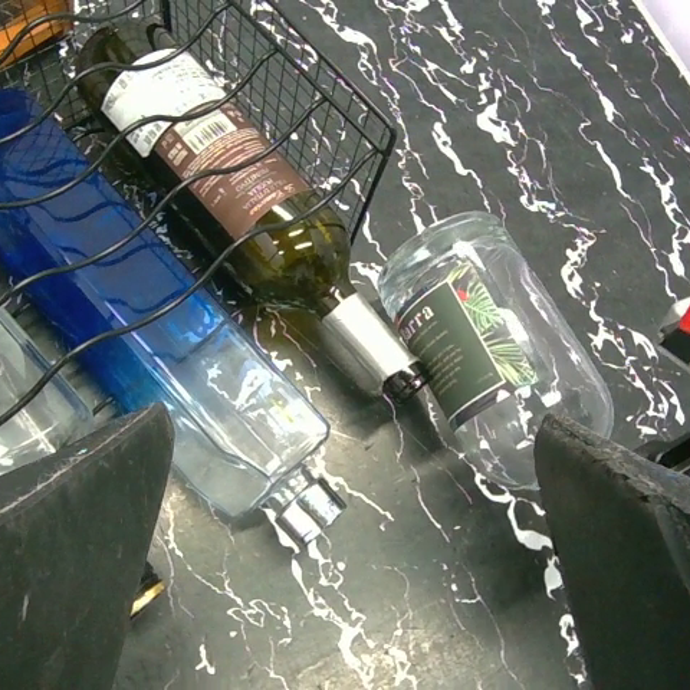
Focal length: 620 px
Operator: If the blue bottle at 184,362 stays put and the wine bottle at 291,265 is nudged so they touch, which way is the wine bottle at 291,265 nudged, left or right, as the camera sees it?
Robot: left
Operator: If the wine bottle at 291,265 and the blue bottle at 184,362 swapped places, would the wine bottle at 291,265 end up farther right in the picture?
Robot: no
